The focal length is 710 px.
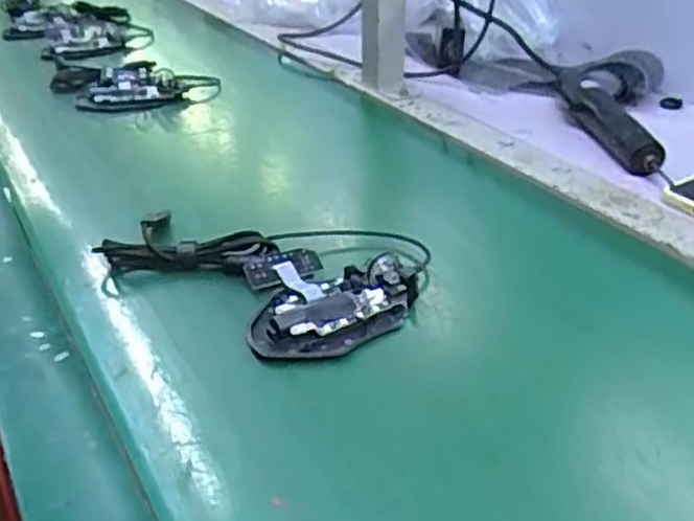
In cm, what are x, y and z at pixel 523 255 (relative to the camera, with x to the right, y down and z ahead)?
(16.5, -0.4, 66.8)

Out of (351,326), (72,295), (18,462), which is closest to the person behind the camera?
(18,462)

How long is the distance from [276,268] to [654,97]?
1.712ft

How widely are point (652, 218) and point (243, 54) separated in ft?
2.19

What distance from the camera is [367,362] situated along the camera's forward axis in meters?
0.43

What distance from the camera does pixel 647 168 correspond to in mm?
620

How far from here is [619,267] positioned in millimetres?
555

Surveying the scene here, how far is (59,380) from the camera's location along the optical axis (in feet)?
1.32

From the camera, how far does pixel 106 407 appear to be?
15.04 inches

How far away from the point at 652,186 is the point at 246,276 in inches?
14.33

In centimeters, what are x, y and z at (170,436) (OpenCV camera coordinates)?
(-9.2, 9.2, 37.4)

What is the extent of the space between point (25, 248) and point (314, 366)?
0.25 meters

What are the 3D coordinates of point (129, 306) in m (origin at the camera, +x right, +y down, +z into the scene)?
(-0.145, 0.030, 0.473)

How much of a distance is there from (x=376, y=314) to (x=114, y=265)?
0.19 metres

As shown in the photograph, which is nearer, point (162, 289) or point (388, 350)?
point (388, 350)

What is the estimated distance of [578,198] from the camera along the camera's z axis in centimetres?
59.9

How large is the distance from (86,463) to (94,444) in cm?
1.2

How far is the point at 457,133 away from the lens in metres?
0.70

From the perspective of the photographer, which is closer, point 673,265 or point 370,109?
point 673,265

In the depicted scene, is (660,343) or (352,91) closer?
(660,343)

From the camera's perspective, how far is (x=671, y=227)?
0.55m

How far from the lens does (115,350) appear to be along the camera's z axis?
1.434 ft

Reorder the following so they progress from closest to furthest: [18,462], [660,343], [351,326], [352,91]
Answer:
[18,462], [351,326], [660,343], [352,91]
